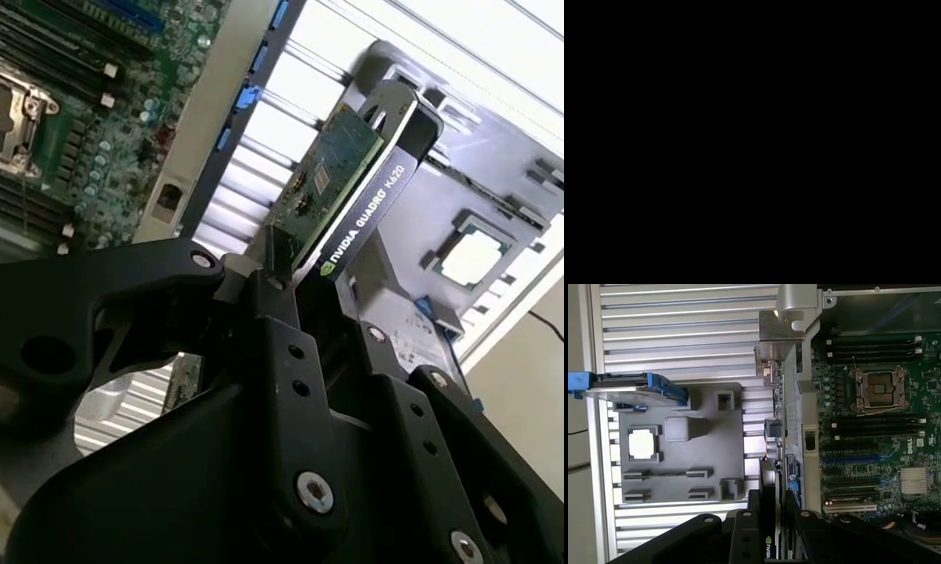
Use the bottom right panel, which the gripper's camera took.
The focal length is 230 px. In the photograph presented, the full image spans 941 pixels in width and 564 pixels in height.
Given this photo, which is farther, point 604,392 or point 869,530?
point 604,392

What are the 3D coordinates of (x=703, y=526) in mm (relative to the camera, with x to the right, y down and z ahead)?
(-22, 44, 99)

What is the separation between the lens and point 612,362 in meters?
0.408

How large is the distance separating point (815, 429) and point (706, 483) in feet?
0.794

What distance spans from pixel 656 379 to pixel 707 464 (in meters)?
0.197

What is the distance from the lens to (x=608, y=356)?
40.7cm

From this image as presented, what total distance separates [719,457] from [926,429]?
0.360 m

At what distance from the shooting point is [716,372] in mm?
407

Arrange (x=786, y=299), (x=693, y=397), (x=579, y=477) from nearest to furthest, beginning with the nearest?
1. (x=786, y=299)
2. (x=693, y=397)
3. (x=579, y=477)

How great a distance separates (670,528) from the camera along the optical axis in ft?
1.367

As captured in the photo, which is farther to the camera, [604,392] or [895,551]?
[604,392]

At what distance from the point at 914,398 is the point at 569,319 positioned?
57.78 inches

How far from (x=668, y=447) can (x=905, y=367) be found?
0.428 metres

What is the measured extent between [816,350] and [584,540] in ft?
5.076

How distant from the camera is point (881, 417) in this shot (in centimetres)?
38.6

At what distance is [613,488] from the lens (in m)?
0.413

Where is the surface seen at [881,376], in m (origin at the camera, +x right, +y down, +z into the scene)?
(0.213, -0.083, 0.384)

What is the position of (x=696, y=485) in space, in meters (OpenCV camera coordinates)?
(-0.102, 0.103, 0.403)

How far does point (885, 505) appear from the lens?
390 millimetres

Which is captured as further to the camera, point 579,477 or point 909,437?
point 579,477

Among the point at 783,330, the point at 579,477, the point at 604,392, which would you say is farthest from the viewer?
the point at 579,477

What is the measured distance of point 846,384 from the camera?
385 mm

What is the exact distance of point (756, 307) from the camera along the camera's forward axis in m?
0.405
